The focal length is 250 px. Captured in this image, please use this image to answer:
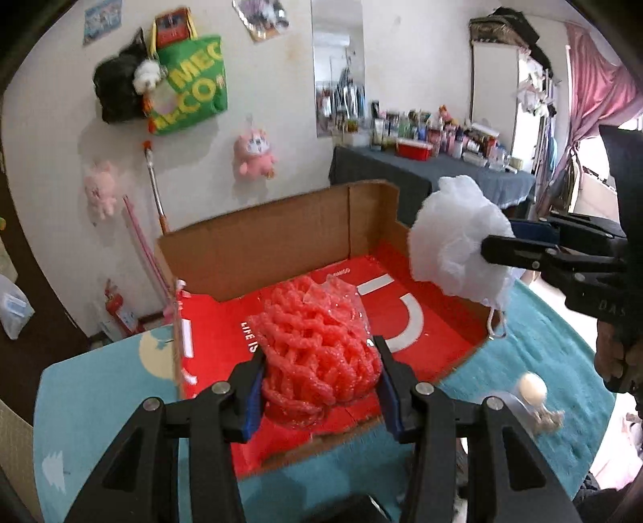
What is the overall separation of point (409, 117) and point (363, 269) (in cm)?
126.8

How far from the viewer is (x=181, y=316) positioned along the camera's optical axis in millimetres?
264

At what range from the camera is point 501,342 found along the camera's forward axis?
28.3 centimetres

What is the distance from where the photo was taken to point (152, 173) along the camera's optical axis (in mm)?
800

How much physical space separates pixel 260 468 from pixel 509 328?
38.3 centimetres

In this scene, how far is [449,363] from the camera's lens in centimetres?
26.6

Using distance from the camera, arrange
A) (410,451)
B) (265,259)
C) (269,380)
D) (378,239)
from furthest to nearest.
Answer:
(378,239) → (265,259) → (410,451) → (269,380)

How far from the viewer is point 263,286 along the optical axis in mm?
385

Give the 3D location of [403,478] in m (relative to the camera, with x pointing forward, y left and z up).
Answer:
(0.174, -0.080, -0.195)

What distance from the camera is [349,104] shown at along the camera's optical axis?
1057 millimetres

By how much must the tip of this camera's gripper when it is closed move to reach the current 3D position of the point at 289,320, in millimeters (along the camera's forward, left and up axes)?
(-35, 12, 19)

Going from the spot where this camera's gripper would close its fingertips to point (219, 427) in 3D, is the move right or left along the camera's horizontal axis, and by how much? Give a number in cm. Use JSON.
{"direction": "left", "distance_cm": 2.9}

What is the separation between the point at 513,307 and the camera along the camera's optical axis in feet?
1.079

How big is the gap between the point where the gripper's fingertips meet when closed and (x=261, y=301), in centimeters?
25.2

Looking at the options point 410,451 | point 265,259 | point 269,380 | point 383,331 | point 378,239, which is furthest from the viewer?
point 378,239

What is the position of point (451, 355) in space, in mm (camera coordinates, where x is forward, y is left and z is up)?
(276, -167, -97)

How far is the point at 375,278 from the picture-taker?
399 mm

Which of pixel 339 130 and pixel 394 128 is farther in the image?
pixel 339 130

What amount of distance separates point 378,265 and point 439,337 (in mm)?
172

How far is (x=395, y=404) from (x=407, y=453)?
193 mm

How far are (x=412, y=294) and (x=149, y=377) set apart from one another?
1.350 ft

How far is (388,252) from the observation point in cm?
42.5

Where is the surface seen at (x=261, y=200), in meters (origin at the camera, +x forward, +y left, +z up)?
(1.196, 0.310, 0.404)

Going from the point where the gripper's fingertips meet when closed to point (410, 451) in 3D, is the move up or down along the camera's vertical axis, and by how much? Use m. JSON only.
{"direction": "down", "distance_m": 0.142}

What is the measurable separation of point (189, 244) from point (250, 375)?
0.267 meters

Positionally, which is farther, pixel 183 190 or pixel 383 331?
pixel 183 190

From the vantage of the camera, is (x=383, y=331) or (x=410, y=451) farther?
(x=383, y=331)
